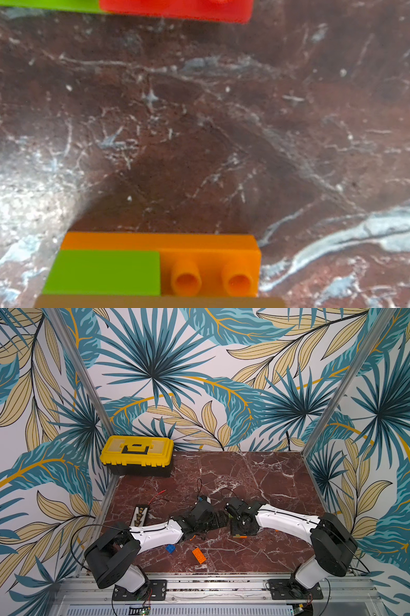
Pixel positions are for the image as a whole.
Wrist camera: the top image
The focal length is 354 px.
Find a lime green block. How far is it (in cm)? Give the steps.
Position in the image: (104, 273)
Endpoints: (50, 272), (160, 273)
Size in pixels = sqrt((160 - 50)^2 + (273 - 272)^2) = 110 px
Real size ≈ 3.2 cm
Depth = focal length * real size / size in pixels = 354 * 3.2 / 110 = 10.3 cm
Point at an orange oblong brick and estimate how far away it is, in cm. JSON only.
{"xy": [207, 255], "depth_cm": 11.1}
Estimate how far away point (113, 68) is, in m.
0.105
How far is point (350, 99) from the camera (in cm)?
10.8
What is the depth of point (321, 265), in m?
0.124
